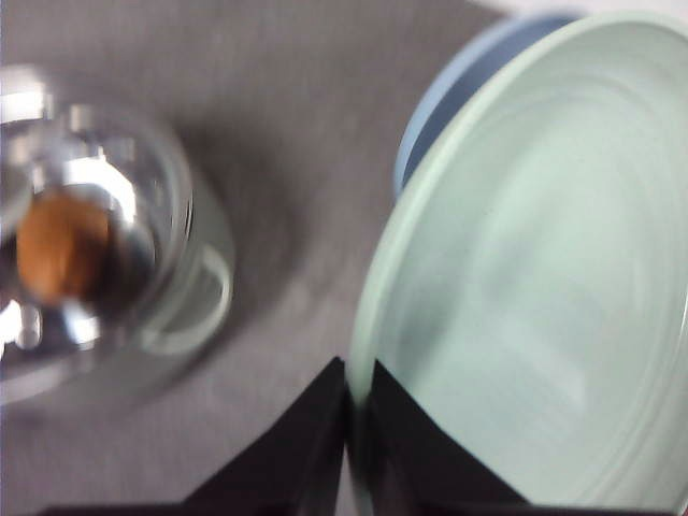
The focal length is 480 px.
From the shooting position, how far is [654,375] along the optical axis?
20.6 cm

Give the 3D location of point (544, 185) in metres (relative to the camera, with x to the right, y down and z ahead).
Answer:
(0.063, -0.023, 0.160)

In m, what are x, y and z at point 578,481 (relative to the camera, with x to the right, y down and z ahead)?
(0.087, 0.087, 0.189)

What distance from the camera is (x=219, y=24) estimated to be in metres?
0.559

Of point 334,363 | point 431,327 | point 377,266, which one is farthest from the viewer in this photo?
point 431,327

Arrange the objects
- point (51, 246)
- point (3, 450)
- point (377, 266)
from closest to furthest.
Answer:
point (377, 266), point (51, 246), point (3, 450)

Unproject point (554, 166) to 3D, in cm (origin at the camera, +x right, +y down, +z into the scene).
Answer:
(6.5, -3.0, 15.9)

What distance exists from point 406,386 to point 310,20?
0.525 m

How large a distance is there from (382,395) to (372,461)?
0.013 meters

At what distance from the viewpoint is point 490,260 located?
0.517 ft

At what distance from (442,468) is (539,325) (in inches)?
4.44

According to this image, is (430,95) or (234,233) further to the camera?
(234,233)

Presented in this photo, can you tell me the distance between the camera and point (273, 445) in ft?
0.269

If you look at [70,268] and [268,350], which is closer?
[70,268]

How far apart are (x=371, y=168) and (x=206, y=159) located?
16.7 cm

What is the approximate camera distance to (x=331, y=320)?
0.436 meters

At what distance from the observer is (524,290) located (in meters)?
0.169

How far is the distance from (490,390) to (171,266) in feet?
0.722

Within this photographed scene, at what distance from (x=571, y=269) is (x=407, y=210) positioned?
105 millimetres

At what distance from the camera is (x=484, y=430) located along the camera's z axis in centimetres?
16.5

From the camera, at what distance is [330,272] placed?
1.484ft

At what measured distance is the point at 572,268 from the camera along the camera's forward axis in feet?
0.579

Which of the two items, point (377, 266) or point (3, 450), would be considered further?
point (3, 450)
